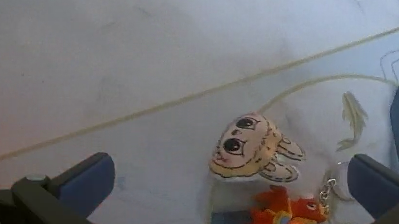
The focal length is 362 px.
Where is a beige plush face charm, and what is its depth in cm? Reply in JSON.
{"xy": [252, 150], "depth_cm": 20.5}
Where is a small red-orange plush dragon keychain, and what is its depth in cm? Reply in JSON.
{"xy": [286, 218], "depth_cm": 20.0}
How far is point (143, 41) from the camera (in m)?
0.271
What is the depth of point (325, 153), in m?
0.240
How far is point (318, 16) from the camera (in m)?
0.311
